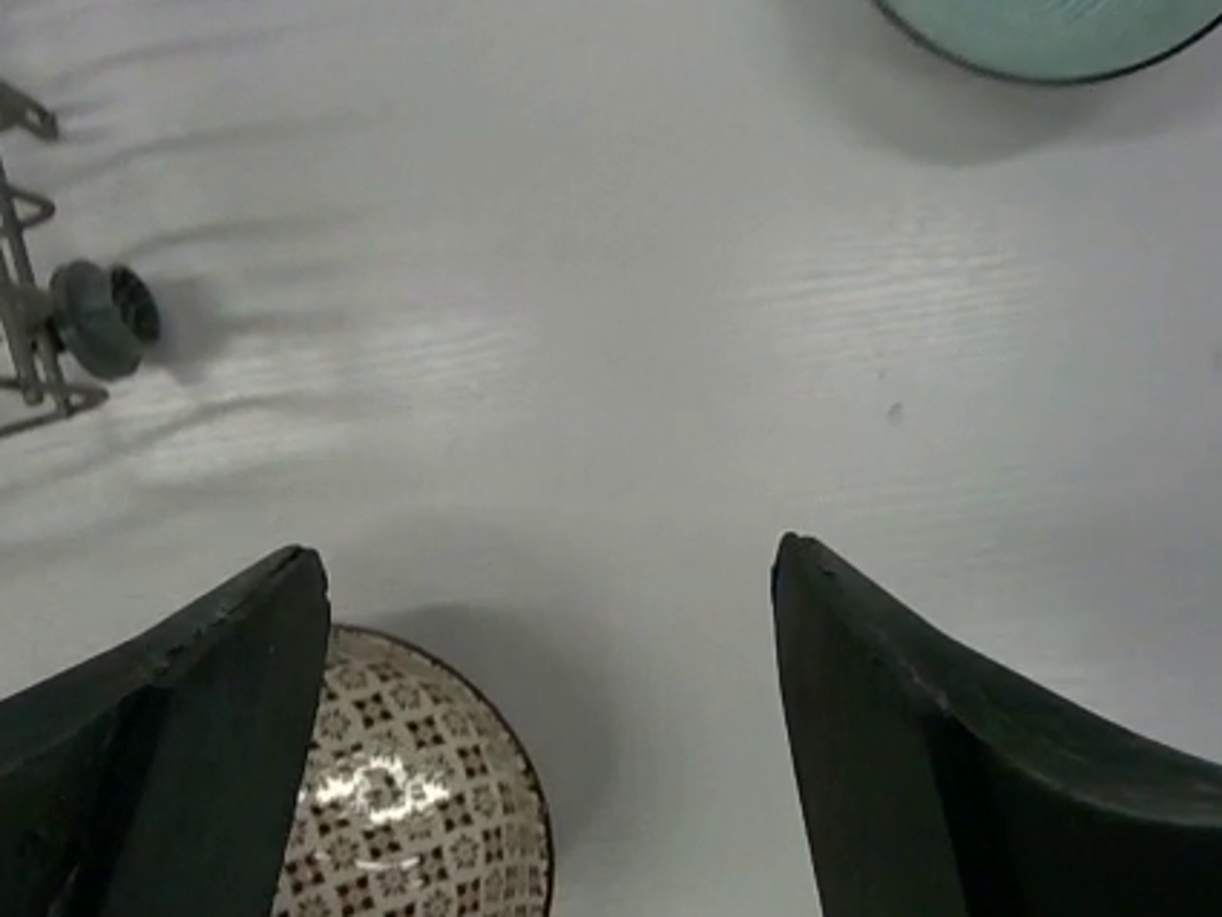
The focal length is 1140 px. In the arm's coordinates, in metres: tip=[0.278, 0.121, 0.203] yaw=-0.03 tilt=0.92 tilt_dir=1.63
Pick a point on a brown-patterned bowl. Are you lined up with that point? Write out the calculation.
Brown-patterned bowl: pixel (415, 892)
Spot straight below the gripper: (652, 509)
Gap right in the picture ≈ -0.059 m
Gap up in the picture ≈ -0.097 m
Picture right, in the arm's axes = (cos(yaw), sin(yaw)) = (cos(-0.03), sin(-0.03)) = (1.000, -0.030)
Picture up, in the arm's axes = (-sin(yaw), cos(yaw)) = (0.030, 1.000)
Move = gap right · picture right + gap up · picture up = -0.059 · (1.000, -0.030) + (-0.097) · (0.030, 1.000) = (-0.062, -0.095) m
Goal = tip + move = (0.278, 0.121) + (-0.062, -0.095) = (0.216, 0.026) m
Length of the move = √((-0.062)² + (-0.095)²) = 0.113 m
Lined up (within 0.02 m)? 0.113 ≥ 0.02, so no
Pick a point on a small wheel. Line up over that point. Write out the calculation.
Small wheel: pixel (107, 317)
Spot straight below the gripper: (652, 509)
Gap right in the picture ≈ -0.147 m
Gap up in the picture ≈ 0.057 m
Picture right, in the arm's axes = (cos(yaw), sin(yaw)) = (cos(-0.03), sin(-0.03)) = (1.000, -0.030)
Picture up, in the arm's axes = (-sin(yaw), cos(yaw)) = (0.030, 1.000)
Move = gap right · picture right + gap up · picture up = -0.147 · (1.000, -0.030) + 0.057 · (0.030, 1.000) = (-0.145, 0.061) m
Goal = tip + move = (0.278, 0.121) + (-0.145, 0.061) = (0.133, 0.182) m
Length of the move = √((-0.145)² + 0.061²) = 0.157 m
Lined up before the move (within 0.02 m)? 0.157 ≥ 0.02, so no
